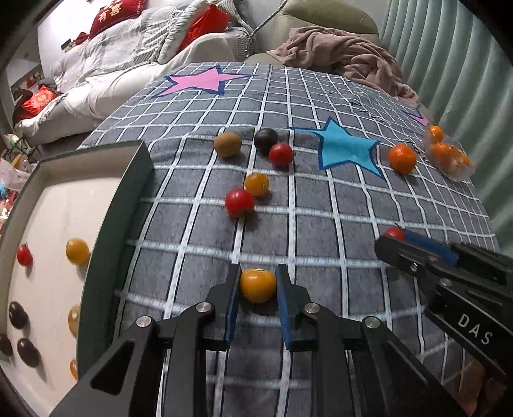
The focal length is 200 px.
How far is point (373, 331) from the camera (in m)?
0.057
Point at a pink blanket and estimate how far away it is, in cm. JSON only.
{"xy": [349, 64], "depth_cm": 61.3}
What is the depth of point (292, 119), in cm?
24.4
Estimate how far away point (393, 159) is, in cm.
19.7
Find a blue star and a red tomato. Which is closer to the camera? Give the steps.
Blue star: pixel (345, 151), depth ≈ 20.9 cm
Red tomato: pixel (239, 203), depth ≈ 14.2 cm
Compare the depths: 14.2 < 20.9
Closer: red tomato
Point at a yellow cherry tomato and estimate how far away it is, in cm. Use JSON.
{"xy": [258, 285], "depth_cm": 10.6}
